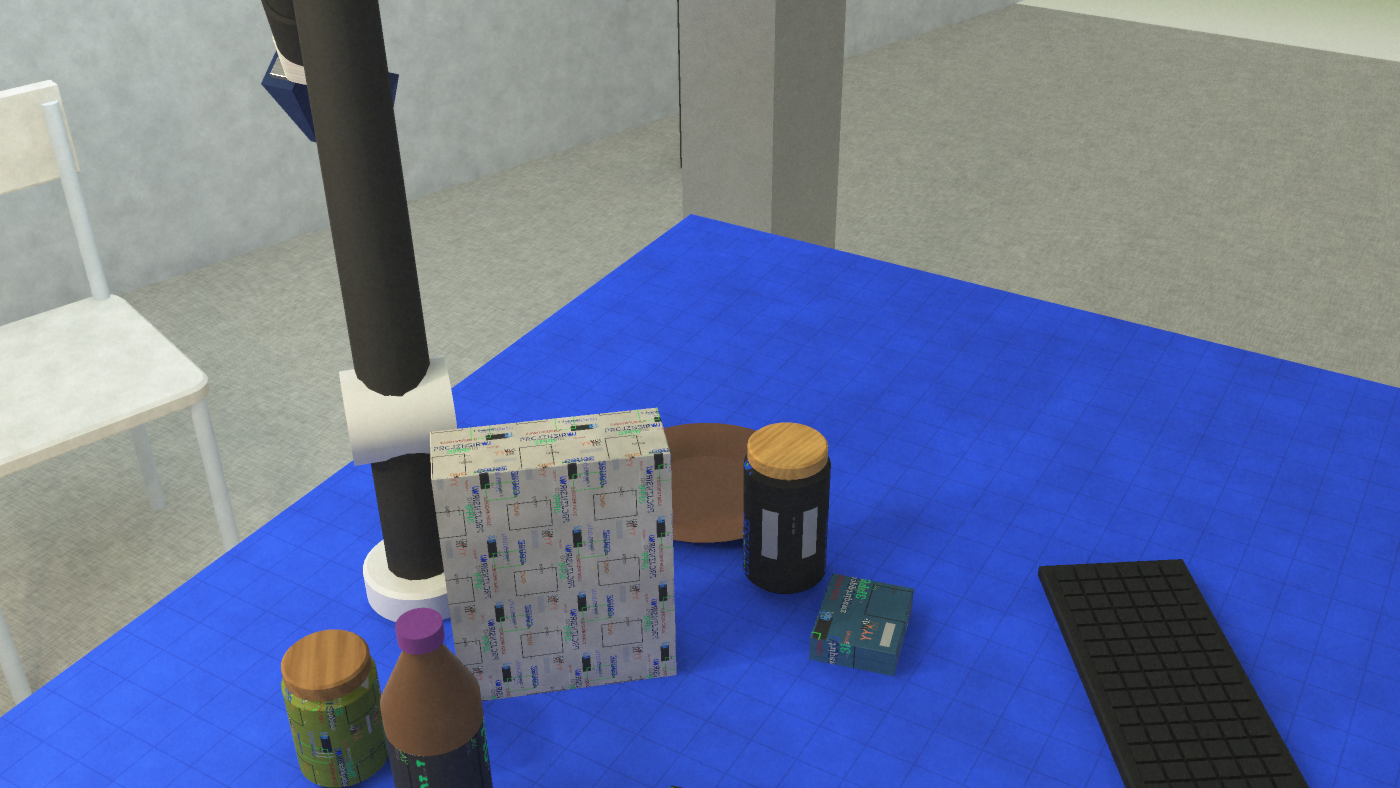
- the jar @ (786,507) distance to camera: 1177mm
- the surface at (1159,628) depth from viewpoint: 1169mm
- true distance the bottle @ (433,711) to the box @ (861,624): 403mm
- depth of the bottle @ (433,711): 901mm
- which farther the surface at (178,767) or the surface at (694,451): The surface at (694,451)
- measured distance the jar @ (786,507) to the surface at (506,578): 250mm
